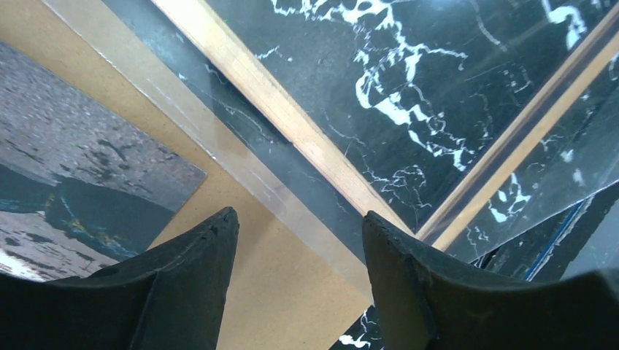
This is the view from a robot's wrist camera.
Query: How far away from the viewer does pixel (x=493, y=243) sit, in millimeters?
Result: 291mm or so.
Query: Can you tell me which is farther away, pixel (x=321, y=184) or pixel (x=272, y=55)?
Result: That's pixel (x=321, y=184).
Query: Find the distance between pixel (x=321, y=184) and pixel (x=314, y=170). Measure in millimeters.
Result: Straight line: 11mm.
